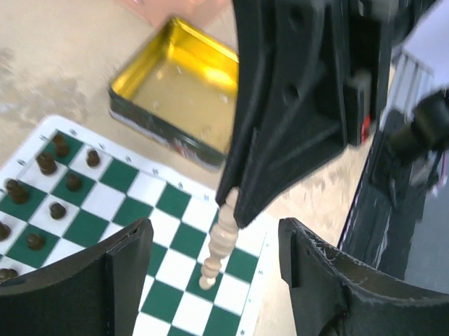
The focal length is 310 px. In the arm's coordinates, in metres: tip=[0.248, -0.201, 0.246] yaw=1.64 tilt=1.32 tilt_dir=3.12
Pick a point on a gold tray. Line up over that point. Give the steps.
Gold tray: at (174, 86)
Where the gripper would land: (162, 285)
Error right in the picture ~ -0.014 m (as if seen from straight overhead; perspective puts the point's pixel right of the landing spot)
Error up in the picture ~ 0.281 m
Picture right, in the arm's axes = (cos(yaw), sin(yaw)) = (cos(1.64), sin(1.64)) = (-0.069, 0.998)
Picture up, in the arm's axes = (-sin(yaw), cos(yaw)) = (-0.998, -0.069)
Move = error right * picture right + error up * picture up = -0.014 * (-0.069, 0.998) + 0.281 * (-0.998, -0.069) = (-0.279, -0.033) m
Goal = tip + move = (0.248, -0.201) + (-0.279, -0.033) = (-0.031, -0.234) m
Distance to move = sqrt((-0.279)**2 + (-0.033)**2) = 0.281 m
Lined up before the move (within 0.02 m)? 0.281 >= 0.02, so no
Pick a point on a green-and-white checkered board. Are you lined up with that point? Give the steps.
Green-and-white checkered board: at (134, 189)
Where the gripper would land: (162, 285)
Error right in the picture ~ -0.046 m
Error up in the picture ~ 0.110 m
Picture right, in the arm's axes = (cos(yaw), sin(yaw)) = (cos(1.64), sin(1.64)) = (-0.069, 0.998)
Picture up, in the arm's axes = (-sin(yaw), cos(yaw)) = (-0.998, -0.069)
Move = error right * picture right + error up * picture up = -0.046 * (-0.069, 0.998) + 0.110 * (-0.998, -0.069) = (-0.107, -0.053) m
Goal = tip + move = (0.248, -0.201) + (-0.107, -0.053) = (0.141, -0.254) m
Distance to move = sqrt((-0.107)**2 + (-0.053)**2) = 0.119 m
Lined up (within 0.02 m)? 0.119 >= 0.02, so no
